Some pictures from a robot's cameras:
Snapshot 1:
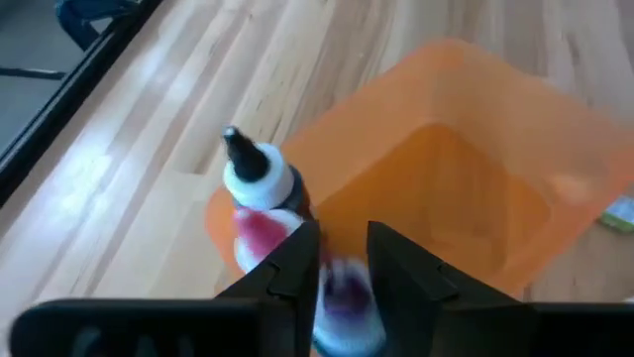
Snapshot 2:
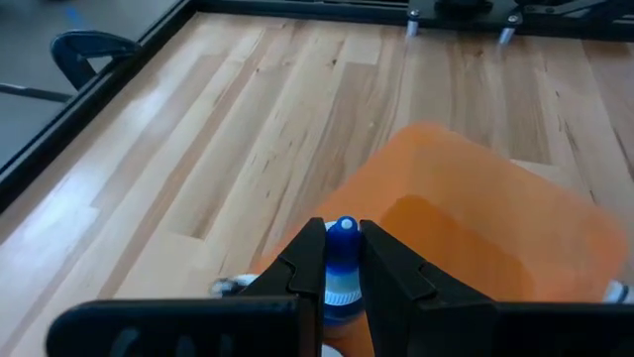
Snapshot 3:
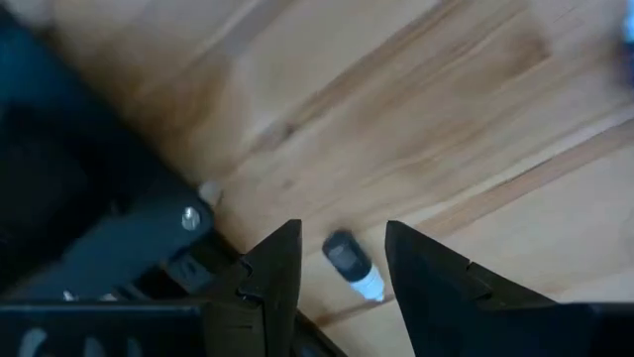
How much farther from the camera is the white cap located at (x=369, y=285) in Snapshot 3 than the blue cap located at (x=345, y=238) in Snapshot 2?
3.4 inches.

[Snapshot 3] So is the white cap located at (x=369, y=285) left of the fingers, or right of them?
Right.

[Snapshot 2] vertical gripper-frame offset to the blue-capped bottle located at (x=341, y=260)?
0.1 inches down.

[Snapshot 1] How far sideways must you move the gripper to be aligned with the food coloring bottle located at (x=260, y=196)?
1.3 inches to the left.

